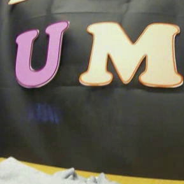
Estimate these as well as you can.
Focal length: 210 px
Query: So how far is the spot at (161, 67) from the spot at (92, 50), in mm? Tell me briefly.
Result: ~273 mm
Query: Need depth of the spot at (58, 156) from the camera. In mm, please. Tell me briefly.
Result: Maybe 757 mm.
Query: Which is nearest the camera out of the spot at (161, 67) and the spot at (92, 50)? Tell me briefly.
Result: The nearer one is the spot at (161, 67).
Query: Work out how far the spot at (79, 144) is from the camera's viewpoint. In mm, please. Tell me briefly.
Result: Looks like 734 mm.
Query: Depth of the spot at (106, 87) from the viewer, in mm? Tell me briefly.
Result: 736 mm, roughly.
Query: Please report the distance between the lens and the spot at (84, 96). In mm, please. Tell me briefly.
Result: Depth: 759 mm.
